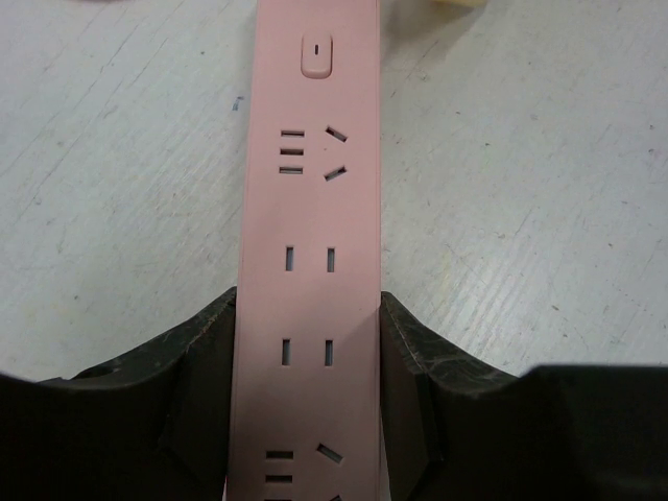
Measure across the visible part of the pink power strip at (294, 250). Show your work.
Physical span ≈ 4.3 cm
Edges: (242, 250), (379, 250)
Span in the image = 379 - 242 = 137 px
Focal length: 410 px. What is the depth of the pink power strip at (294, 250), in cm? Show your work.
Distance from the camera = focal length × physical span / span in the image = 410 × 4.3 / 137 = 12.9 cm
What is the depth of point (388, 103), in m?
0.17
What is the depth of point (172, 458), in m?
0.07
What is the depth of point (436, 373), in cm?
7.5
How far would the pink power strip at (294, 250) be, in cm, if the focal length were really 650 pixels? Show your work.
Distance from the camera = focal length × physical span / span in the image = 650 × 4.3 / 137 = 20.4 cm
